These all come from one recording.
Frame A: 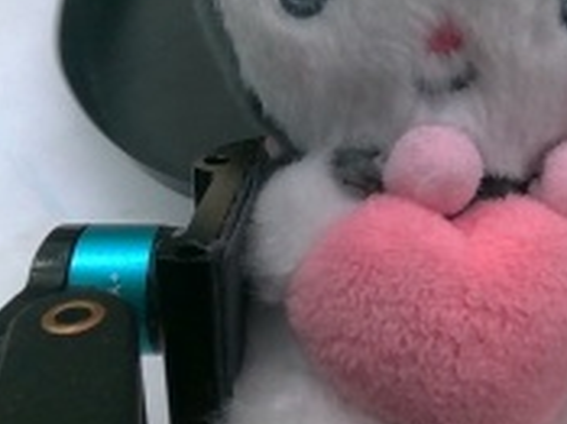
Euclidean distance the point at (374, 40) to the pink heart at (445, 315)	2.5 cm
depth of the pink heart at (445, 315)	5.6 cm
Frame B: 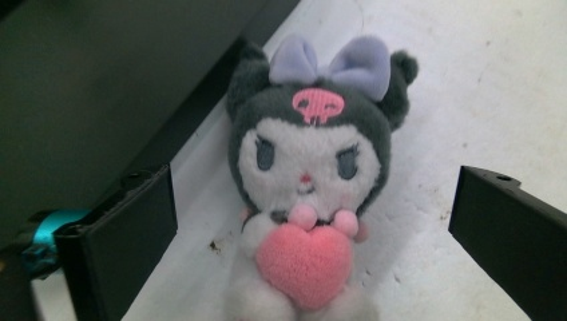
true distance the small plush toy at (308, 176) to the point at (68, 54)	15.6 cm
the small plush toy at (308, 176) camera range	9.7 cm
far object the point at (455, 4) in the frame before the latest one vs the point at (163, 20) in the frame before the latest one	the point at (163, 20) in the frame before the latest one
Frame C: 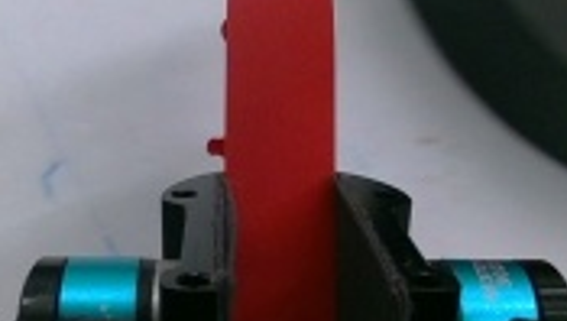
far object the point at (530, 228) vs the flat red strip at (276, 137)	the point at (530, 228)
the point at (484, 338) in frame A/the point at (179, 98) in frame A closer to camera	the point at (484, 338) in frame A
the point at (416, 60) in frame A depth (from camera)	6.2 cm
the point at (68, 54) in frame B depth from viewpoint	16.0 cm
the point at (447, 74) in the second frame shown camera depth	16.6 cm
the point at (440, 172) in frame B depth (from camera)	15.1 cm
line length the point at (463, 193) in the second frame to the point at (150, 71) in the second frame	15.8 cm
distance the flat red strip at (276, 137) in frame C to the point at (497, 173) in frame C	8.0 cm
